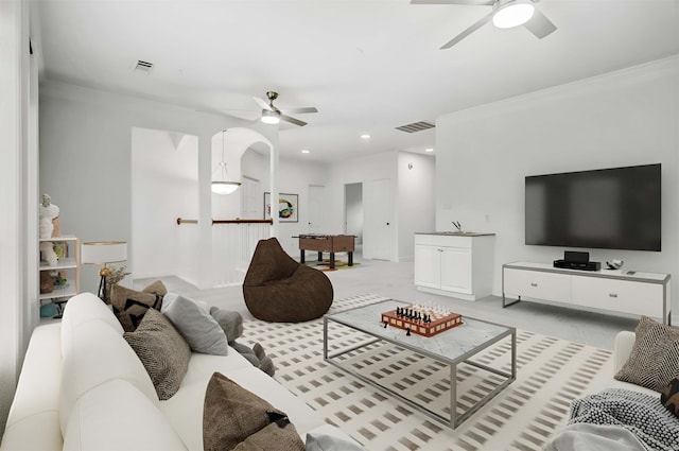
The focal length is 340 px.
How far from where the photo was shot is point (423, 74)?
3896 mm

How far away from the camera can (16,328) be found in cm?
154

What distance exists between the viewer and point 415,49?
10.8 feet

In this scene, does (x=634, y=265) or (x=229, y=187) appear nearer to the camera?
(x=634, y=265)

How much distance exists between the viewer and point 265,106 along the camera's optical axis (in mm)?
4215

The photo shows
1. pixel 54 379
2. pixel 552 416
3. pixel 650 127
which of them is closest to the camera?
pixel 54 379

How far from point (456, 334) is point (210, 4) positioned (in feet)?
9.87

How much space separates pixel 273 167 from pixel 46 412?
529cm

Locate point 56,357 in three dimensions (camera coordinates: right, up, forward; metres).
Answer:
(-1.16, -0.54, 1.40)

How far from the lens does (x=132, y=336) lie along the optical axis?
1.45m

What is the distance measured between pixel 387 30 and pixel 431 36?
42 cm

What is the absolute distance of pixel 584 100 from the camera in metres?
4.06

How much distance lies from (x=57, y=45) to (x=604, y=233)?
19.5 feet

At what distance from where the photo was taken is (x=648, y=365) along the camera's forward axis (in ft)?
5.00

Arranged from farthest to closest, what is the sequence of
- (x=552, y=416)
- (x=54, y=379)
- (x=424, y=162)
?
(x=424, y=162)
(x=552, y=416)
(x=54, y=379)

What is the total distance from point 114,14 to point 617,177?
507 centimetres

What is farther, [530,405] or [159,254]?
[159,254]

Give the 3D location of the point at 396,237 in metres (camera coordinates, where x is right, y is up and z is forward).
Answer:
(1.41, -0.29, 8.49)

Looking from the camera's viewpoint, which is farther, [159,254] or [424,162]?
[424,162]

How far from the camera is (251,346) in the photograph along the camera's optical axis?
9.65ft

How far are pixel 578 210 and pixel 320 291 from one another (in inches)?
124

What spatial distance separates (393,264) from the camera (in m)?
8.02

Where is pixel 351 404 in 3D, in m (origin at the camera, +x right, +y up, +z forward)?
(0.07, -1.09, 2.08)
